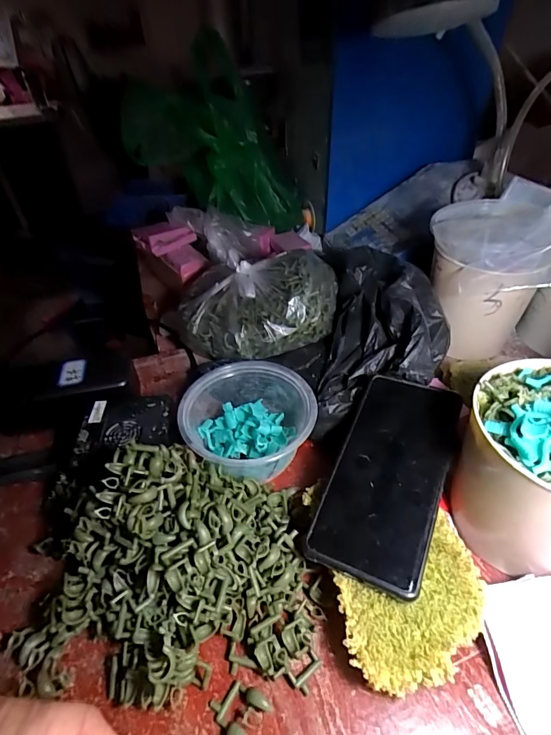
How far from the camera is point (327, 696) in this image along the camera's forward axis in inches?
9.59

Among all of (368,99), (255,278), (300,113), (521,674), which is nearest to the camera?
(521,674)

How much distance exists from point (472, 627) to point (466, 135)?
70.9cm

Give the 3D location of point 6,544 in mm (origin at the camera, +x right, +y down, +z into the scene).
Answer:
(-217, 143, 319)

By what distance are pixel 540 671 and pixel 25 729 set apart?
0.930ft

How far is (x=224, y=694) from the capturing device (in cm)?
24.6

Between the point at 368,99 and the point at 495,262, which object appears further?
the point at 368,99

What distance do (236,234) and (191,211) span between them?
0.277 feet

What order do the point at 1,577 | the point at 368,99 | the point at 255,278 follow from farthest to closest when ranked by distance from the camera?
the point at 368,99 > the point at 255,278 > the point at 1,577

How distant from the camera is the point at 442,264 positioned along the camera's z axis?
416 mm

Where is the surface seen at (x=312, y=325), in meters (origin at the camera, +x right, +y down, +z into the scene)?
(0.039, -0.045, 0.417)

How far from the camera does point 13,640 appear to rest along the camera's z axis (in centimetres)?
25.9

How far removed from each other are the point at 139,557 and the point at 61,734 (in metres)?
0.089

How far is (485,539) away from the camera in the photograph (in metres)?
0.299

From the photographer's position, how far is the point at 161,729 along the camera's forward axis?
234mm

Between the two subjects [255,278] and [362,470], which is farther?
[255,278]

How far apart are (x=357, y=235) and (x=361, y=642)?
54.7cm

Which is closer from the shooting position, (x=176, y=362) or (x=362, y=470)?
(x=362, y=470)

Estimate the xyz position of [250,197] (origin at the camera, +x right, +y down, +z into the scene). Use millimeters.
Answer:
(-42, -282, 660)

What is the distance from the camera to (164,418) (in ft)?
1.151

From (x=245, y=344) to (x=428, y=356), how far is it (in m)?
0.184

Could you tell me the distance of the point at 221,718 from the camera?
0.772 ft

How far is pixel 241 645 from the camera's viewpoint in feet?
0.851
